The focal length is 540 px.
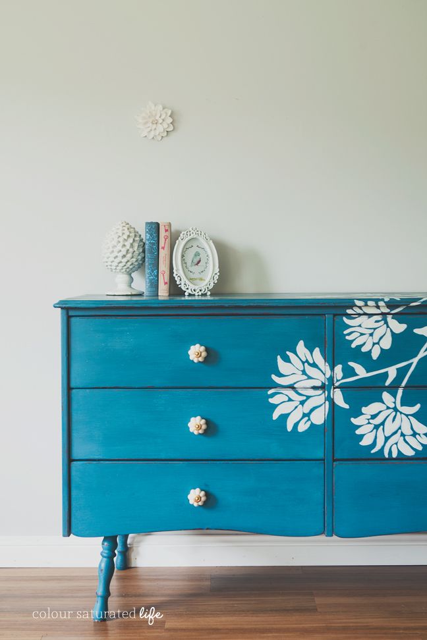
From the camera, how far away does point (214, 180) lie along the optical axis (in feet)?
6.24

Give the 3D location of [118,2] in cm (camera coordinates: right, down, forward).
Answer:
(-33, -110, 187)

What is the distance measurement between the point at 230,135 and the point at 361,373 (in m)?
0.96

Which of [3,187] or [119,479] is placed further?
[3,187]

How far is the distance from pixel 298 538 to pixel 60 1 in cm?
207

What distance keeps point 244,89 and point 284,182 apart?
1.16ft

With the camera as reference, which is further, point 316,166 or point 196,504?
point 316,166

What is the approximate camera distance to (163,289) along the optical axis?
5.68ft

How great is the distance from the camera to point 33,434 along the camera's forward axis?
1935 millimetres

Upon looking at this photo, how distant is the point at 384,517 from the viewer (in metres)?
1.49

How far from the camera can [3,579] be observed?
1.82 m

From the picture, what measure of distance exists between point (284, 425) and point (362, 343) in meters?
0.31

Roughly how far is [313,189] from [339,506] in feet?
3.51

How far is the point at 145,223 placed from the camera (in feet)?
5.65

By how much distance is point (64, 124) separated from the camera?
6.20ft

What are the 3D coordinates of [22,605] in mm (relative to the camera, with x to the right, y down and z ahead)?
(-594, 887, 1666)

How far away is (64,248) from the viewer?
1.91 meters

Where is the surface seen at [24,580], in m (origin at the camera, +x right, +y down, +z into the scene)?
(-0.64, 0.88, 1.82)

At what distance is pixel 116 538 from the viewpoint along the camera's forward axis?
163 centimetres

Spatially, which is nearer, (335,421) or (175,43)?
(335,421)

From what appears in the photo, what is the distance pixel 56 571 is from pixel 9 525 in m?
0.24
